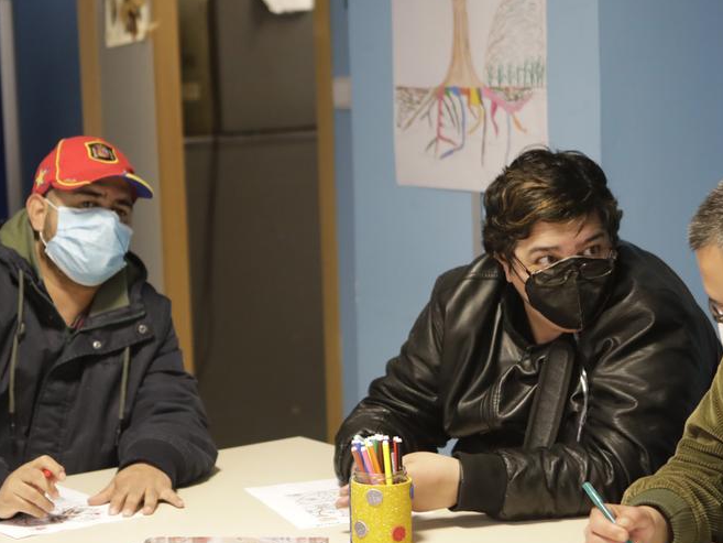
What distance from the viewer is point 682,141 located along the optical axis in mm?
3335

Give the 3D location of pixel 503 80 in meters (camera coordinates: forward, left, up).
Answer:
(3.39, -0.33, 0.44)

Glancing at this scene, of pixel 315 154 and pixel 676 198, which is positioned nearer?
pixel 676 198

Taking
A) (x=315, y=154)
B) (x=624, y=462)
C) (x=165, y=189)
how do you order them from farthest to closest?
(x=315, y=154), (x=165, y=189), (x=624, y=462)

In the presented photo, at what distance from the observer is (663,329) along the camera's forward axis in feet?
7.95

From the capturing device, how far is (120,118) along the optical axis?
4.98 meters

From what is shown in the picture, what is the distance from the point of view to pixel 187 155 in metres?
5.76

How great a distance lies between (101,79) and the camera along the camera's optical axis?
16.4ft

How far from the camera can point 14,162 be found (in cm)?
462

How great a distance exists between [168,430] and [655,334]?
0.92m

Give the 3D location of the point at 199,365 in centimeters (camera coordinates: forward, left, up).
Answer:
(580, 64, -37)

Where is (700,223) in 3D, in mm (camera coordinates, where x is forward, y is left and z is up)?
(1876, -439, 63)

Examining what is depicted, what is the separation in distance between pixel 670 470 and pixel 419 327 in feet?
2.19

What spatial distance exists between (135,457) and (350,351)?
2167 millimetres

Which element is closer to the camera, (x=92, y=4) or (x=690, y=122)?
(x=690, y=122)

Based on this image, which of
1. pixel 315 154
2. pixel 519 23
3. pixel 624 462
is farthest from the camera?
pixel 315 154

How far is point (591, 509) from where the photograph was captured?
2268mm

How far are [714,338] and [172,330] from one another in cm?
109

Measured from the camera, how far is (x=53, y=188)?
113 inches

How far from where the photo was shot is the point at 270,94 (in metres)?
5.85

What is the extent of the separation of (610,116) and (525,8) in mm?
331

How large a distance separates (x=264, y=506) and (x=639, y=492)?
66 cm

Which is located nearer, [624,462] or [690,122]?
[624,462]
